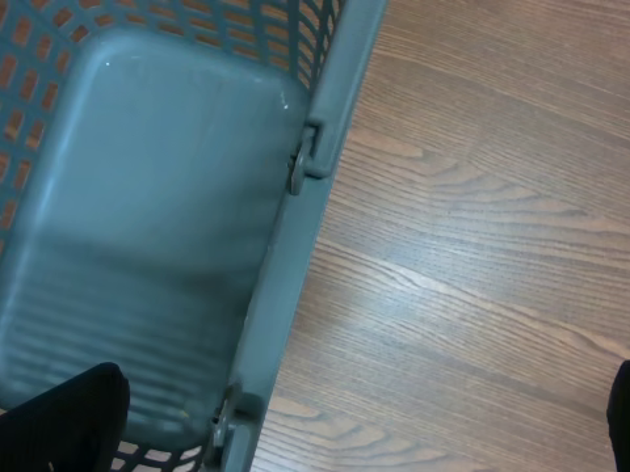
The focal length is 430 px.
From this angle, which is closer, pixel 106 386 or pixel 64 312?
pixel 106 386

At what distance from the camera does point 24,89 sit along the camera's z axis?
37.7cm

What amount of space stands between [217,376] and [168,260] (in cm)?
11.8

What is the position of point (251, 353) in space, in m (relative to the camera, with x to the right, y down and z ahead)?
(-0.022, 0.041, 0.153)

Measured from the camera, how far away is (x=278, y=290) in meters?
0.156

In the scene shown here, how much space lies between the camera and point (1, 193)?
387 mm

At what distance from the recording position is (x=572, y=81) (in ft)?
1.429

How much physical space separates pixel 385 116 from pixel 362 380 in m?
0.271

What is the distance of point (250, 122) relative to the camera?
421mm

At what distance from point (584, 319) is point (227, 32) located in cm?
44.7

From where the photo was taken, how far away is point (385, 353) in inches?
16.63

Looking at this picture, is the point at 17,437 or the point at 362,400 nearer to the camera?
the point at 17,437

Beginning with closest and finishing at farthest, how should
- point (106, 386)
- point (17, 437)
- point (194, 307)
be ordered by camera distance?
point (17, 437) → point (106, 386) → point (194, 307)

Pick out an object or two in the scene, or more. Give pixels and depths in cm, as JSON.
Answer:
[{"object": "grey basket", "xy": [156, 236], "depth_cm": 41.5}]

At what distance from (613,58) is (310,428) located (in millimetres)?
507

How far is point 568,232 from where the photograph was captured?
42.5cm

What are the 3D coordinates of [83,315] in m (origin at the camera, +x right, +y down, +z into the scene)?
(-0.213, 0.074, 0.413)

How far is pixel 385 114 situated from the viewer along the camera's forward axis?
17.27 inches
